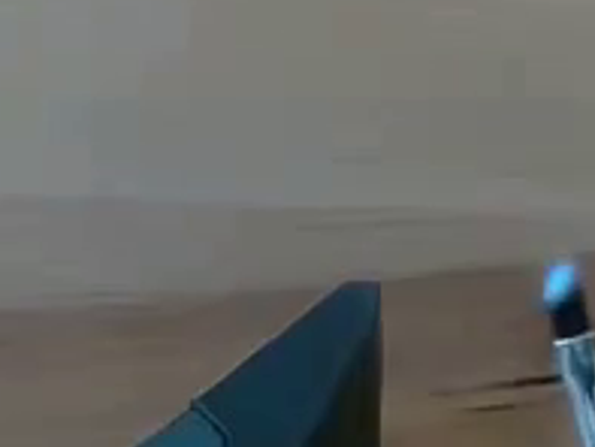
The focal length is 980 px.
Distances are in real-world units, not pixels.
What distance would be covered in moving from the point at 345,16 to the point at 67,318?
0.166 ft

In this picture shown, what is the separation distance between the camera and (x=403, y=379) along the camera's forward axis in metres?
0.131

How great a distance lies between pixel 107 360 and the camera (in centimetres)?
12.8

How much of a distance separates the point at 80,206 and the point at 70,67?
0.017 metres

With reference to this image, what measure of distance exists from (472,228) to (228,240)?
1.21 inches

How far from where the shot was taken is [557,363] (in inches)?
5.16

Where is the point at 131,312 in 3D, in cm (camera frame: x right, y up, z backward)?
(-2.0, -1.1, -12.6)

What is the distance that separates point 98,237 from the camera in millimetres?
123

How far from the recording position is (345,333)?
90 millimetres

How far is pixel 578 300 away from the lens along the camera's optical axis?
12.8cm

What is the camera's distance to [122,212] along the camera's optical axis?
0.401 feet

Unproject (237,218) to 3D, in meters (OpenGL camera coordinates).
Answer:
(-0.007, 0.001, -0.123)

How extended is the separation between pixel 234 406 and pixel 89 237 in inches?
2.11

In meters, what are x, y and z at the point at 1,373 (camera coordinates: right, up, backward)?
(-0.036, -0.018, -0.128)

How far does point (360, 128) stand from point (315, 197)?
1.0 cm

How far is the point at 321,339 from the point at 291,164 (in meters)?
0.037

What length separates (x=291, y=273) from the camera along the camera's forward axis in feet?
0.411

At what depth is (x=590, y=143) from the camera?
0.121m
